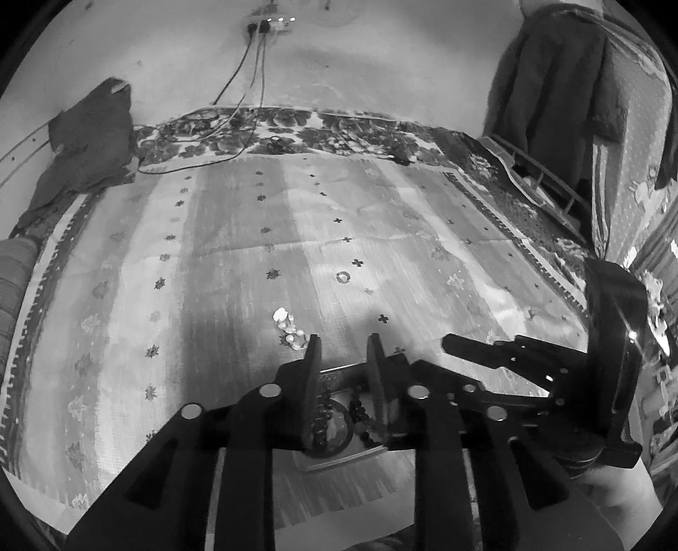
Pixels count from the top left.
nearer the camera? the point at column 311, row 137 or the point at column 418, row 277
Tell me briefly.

The closer one is the point at column 418, row 277.

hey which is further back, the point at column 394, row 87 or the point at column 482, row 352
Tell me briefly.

The point at column 394, row 87 is the more distant one.

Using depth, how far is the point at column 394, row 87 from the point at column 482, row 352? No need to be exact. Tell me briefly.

Best guess: 1.15 m.

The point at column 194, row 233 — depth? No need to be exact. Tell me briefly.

Looks like 0.42 m.

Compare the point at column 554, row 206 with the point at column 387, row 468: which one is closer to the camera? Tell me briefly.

The point at column 387, row 468 is nearer the lens.

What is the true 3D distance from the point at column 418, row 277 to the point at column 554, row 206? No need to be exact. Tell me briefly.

About 0.99 m, straight-line.

